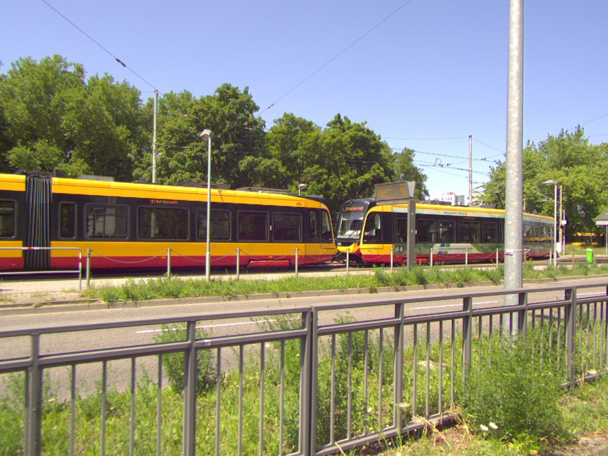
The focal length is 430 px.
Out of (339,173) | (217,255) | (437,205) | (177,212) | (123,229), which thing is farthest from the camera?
(339,173)

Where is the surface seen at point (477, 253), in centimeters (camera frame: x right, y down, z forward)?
(1049, 148, 2739)

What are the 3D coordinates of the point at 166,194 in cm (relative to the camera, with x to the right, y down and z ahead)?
(-534, -127, 1640)

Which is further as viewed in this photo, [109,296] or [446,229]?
[446,229]

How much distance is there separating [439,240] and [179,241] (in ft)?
49.4

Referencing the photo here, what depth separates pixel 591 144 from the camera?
263ft

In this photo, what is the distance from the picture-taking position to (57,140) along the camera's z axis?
49415mm

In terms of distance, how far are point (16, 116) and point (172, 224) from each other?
137 ft

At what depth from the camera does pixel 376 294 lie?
12377 millimetres

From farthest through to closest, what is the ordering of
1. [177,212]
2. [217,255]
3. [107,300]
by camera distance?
[177,212] → [217,255] → [107,300]

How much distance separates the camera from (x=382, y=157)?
61.4 meters

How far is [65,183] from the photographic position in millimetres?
14415

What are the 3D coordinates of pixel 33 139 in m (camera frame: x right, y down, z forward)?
(-30.19, -9.55, 46.04)

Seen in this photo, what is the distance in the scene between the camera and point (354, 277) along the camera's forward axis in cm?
1351

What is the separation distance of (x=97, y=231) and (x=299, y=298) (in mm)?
10619

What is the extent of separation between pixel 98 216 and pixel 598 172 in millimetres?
86410

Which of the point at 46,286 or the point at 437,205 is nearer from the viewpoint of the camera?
the point at 46,286

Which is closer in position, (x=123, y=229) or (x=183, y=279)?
(x=183, y=279)

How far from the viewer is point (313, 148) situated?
4575 cm

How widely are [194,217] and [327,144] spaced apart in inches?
1237

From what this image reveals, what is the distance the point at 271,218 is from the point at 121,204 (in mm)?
6274

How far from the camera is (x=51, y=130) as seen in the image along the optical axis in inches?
2021

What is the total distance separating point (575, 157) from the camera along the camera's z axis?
79498mm
